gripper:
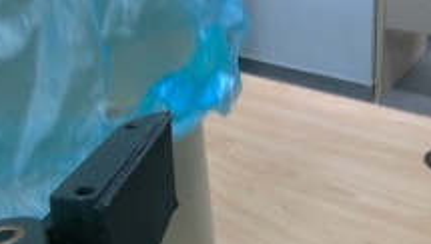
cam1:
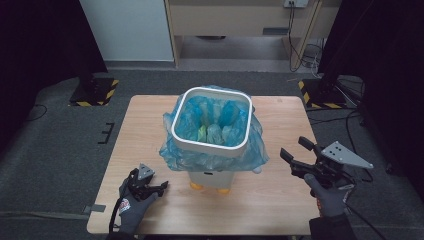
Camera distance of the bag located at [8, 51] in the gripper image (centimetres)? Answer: 16.3
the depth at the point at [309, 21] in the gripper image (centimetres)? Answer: 174.8
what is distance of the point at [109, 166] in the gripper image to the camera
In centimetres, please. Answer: 7.9
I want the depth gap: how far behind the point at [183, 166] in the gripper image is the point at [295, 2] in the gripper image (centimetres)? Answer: 150.5
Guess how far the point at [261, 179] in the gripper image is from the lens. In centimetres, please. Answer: 47.9
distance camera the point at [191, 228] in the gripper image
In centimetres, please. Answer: 27.0
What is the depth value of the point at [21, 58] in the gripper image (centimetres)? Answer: 16.6
